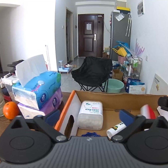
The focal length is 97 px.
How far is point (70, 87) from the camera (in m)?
1.996
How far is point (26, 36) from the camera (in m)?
2.140
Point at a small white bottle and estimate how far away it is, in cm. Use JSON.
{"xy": [116, 129], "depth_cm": 21.1}
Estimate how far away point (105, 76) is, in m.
1.358
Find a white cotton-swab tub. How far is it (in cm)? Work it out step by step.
Pixel: (90, 116)
Endpoints: (78, 114), (103, 116)
Apparent span = sqrt((103 - 78)^2 + (116 - 114)^2) = 25 px
Real span: about 6.4 cm
Distance = focal length * real span / apparent span = 97 * 6.4 / 25 = 24.8 cm
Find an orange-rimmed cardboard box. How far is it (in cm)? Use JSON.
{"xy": [115, 95], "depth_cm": 28.5}
